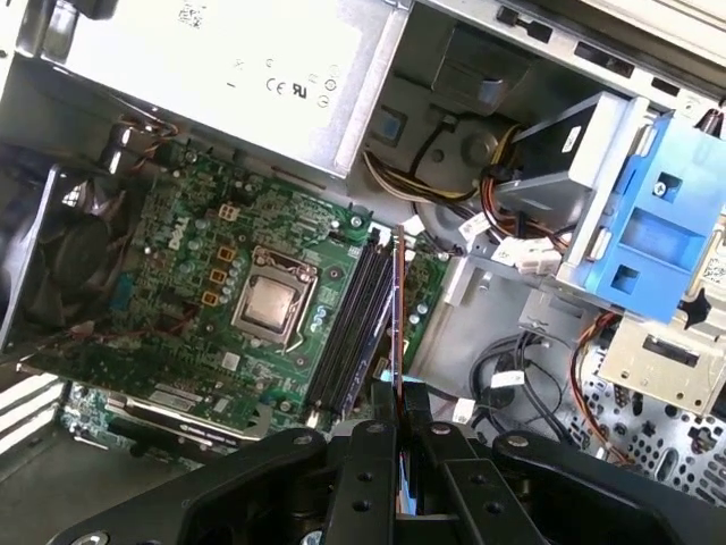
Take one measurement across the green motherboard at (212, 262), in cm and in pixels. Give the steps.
Actual span ~ 17.5 cm
Endpoints: (158, 405), (247, 171)
Apparent span = sqrt((247 - 158)**2 + (405 - 171)**2) = 250 px
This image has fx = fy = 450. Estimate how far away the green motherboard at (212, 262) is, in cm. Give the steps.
Depth = focal length * actual span / apparent span = 450 * 17.5 / 250 = 31.5 cm
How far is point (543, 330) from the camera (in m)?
0.31
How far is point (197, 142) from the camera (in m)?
0.34
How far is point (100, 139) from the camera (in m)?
0.26
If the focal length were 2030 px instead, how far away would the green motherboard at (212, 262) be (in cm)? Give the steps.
Depth = focal length * actual span / apparent span = 2030 * 17.5 / 250 = 142.1 cm
